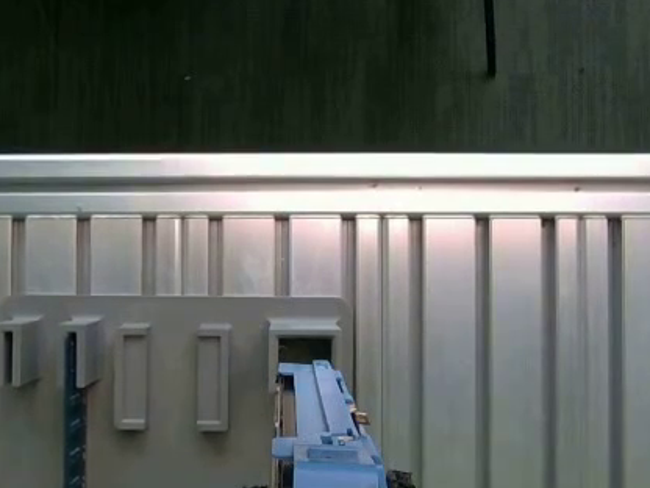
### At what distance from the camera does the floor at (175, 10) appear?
46.4 inches.

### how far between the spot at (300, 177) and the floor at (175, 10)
37.3 inches.

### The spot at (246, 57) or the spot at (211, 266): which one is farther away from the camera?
The spot at (246, 57).

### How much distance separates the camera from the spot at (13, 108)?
45.3 inches.

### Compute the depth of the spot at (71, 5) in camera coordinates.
45.9 inches.

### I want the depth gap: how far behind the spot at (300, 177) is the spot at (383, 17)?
33.0 inches.

